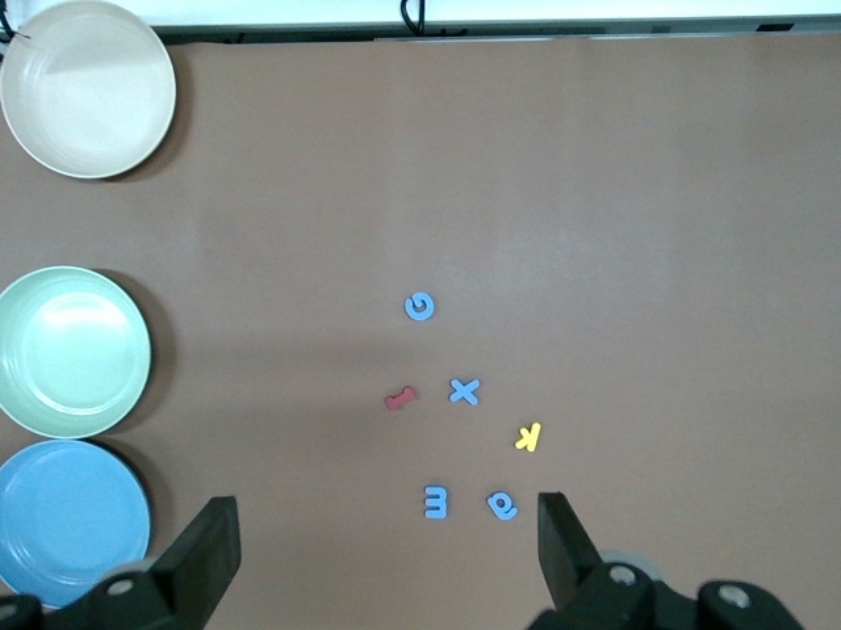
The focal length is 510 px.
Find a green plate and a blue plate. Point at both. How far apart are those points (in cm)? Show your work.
Green plate: at (74, 335), depth ≈ 59.5 cm
Blue plate: at (74, 505), depth ≈ 60.0 cm
Gap in the image plane ≈ 20.4 cm
Depth gap = 60.0 - 59.5 = 0.5 cm
Distance = sqrt(gap in the image plane^2 + depth gap^2) = sqrt(20.4^2 + 0.5^2) = 20.4 cm
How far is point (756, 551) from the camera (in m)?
0.573
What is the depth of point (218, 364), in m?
0.595
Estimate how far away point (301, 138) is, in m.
0.584
